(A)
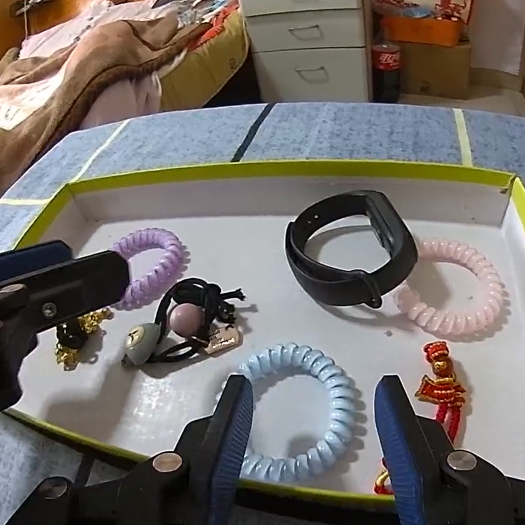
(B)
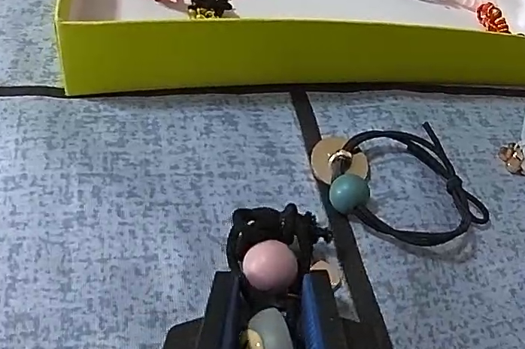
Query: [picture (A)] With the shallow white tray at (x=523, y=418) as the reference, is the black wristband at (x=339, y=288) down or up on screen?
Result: up
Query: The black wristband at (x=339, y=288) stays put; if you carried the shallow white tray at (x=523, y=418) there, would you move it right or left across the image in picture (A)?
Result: left
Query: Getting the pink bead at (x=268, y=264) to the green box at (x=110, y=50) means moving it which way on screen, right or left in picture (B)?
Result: left
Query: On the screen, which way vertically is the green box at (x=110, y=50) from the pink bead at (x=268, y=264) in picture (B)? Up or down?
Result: up
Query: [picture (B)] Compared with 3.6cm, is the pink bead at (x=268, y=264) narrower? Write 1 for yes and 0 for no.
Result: 1
